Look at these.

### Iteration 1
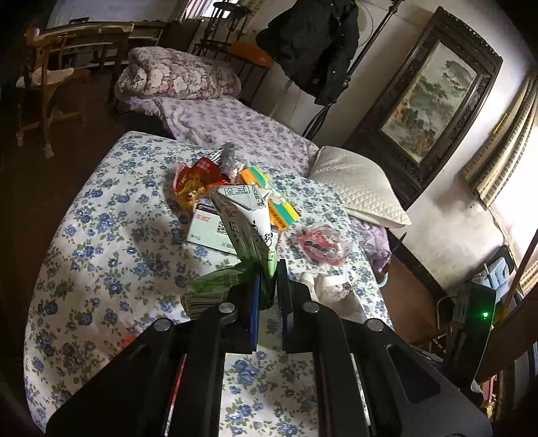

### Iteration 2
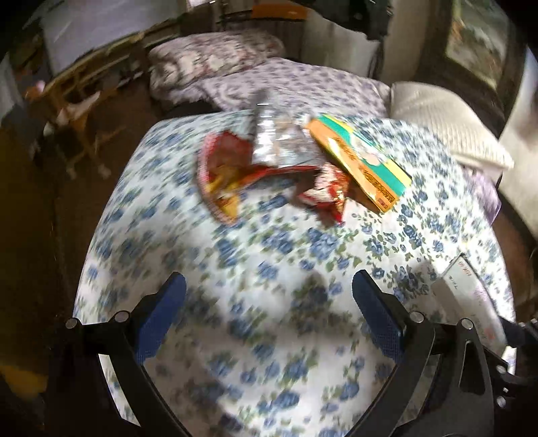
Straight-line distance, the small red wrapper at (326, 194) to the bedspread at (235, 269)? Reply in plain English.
Somewhere around 8.8 cm.
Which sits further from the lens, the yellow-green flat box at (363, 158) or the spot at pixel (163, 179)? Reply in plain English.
That's the spot at pixel (163, 179).
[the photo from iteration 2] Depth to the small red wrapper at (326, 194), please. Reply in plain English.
Somewhere near 15.4 cm.
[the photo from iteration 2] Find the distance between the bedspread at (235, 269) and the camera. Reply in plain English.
14.5 cm.
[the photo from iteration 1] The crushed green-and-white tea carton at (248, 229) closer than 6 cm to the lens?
no
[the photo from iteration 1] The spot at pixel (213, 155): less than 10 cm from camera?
no
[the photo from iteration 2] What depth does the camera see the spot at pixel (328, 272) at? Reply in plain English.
Roughly 14.2 cm.
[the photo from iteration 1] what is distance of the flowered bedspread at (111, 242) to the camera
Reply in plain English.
Approximately 17.5 cm.
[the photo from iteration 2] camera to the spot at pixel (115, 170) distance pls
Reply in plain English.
Its depth is about 96.2 cm.
